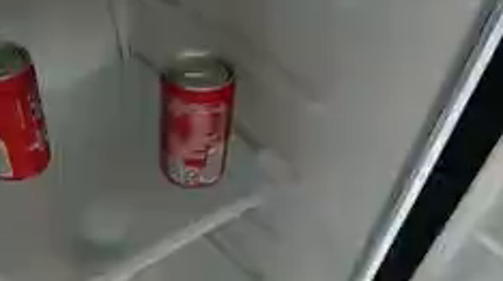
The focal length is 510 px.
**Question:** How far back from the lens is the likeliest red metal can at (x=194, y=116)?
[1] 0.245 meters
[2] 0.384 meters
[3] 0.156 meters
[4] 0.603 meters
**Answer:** 2

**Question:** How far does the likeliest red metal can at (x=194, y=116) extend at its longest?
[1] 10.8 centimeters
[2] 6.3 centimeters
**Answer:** 1

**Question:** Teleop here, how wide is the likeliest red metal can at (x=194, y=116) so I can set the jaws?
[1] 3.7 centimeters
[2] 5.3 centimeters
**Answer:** 2

